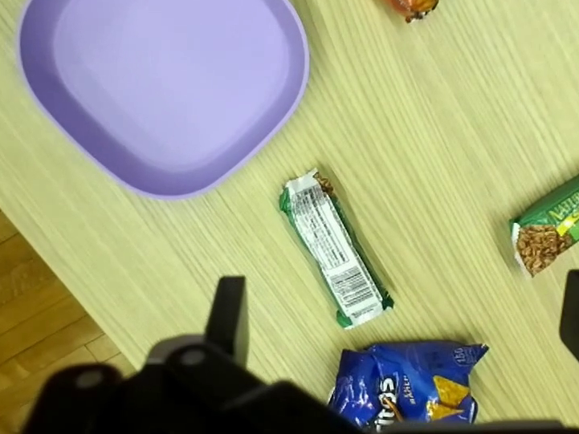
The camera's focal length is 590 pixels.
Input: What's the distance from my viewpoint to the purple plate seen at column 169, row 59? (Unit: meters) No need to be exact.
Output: 0.44
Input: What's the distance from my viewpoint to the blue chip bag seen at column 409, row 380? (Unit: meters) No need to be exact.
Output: 0.48
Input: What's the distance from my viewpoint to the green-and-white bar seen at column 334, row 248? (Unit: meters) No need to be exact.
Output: 0.46
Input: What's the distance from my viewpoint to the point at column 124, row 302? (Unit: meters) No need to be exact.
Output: 0.51
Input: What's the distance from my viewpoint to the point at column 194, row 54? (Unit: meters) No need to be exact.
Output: 0.44
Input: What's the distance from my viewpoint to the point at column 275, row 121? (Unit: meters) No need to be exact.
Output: 0.43
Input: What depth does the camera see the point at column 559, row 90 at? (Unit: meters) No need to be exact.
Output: 0.44
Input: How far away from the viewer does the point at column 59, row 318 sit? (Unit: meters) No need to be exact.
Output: 1.33
